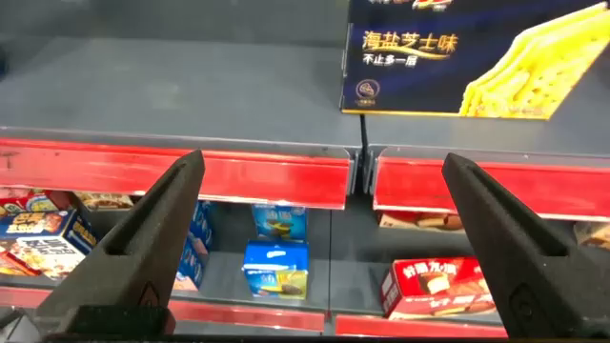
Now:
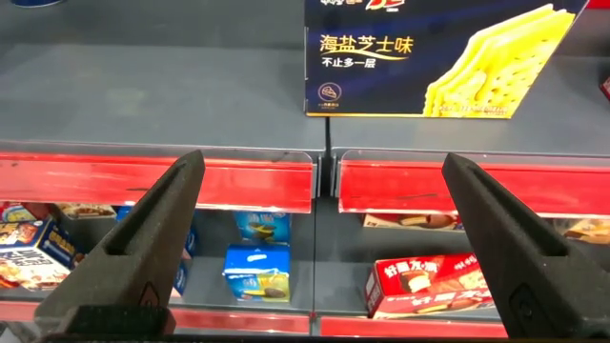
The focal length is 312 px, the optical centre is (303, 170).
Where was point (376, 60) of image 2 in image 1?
[418, 57]
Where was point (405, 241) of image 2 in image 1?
[422, 242]
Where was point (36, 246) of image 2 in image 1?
[61, 235]
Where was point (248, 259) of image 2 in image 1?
[268, 255]
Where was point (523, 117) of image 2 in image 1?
[562, 118]
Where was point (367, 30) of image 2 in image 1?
[412, 27]
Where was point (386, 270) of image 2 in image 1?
[405, 270]
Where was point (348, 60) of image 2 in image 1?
[389, 57]
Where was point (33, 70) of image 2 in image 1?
[70, 62]
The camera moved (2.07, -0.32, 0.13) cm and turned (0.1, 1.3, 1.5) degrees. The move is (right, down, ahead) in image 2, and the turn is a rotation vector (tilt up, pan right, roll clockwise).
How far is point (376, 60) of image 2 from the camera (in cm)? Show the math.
Match in image 1: (418, 57)
Lens distortion: small
Corrected for the turn = (418, 57) rotated by (-0.1, -1.3, -1.5) degrees = (407, 56)
Parallax in x = 407 − 376 = 31 px
Pixels from centre = 407 − 303 = 104 px
Depth = (focal length × move right − pixels from centre × move ahead) / parallax = (312 × 2.07 − 104 × 0.13) / 31 = (645.84 − 13.52) / 31 = 632.32 / 31 = 20.4 cm
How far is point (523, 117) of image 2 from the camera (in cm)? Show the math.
Match in image 1: (562, 118)
Lens distortion: small
Corrected for the turn = (562, 118) rotated by (-0.1, -1.3, -1.5) degrees = (549, 113)
Parallax in x = 549 − 523 = 26 px
Pixels from centre = 549 − 303 = 246 px
Depth = (focal length × move right − pixels from centre × move ahead) / parallax = (312 × 2.07 − 246 × 0.13) / 26 = (645.84 − 31.98) / 26 = 613.86 / 26 = 23.6 cm
